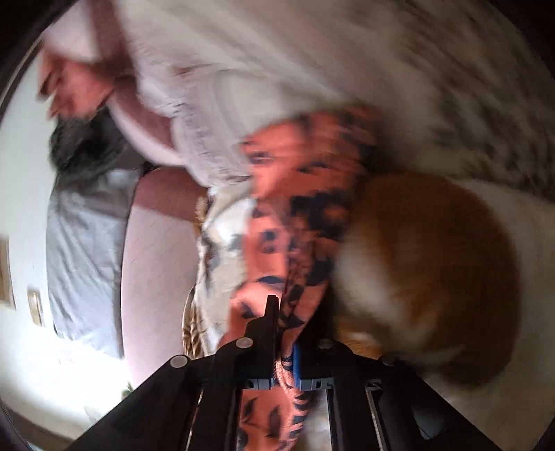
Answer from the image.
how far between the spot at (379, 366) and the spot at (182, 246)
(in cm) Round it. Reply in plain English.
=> Best guess: 44 centimetres.
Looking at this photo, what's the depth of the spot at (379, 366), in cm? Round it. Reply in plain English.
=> It's 7 centimetres away.
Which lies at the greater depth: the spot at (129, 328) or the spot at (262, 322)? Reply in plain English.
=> Farther: the spot at (129, 328)
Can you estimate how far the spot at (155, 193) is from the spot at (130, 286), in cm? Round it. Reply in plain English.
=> Best guess: 24 centimetres.
